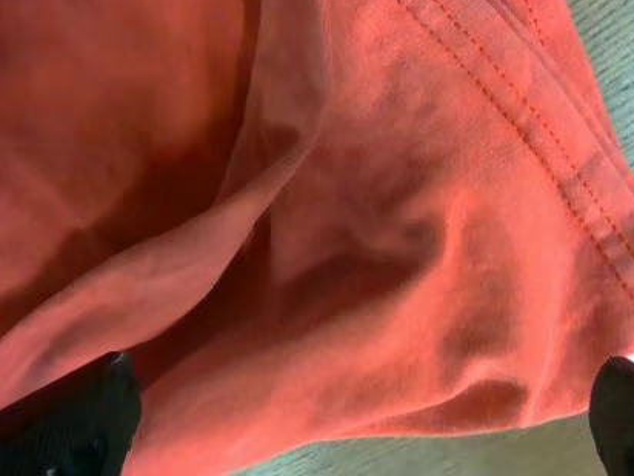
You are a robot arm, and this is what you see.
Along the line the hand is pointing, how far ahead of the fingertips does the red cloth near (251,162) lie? 6.4 centimeters in the pointing direction.
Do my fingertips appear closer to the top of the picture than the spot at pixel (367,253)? No.
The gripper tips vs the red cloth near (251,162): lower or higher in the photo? The gripper tips are lower in the photo.
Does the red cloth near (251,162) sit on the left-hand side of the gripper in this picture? yes
